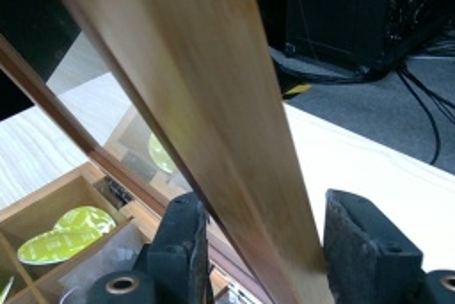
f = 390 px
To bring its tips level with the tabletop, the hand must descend 0.17 m.
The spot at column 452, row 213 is 0.00 m above the tabletop.
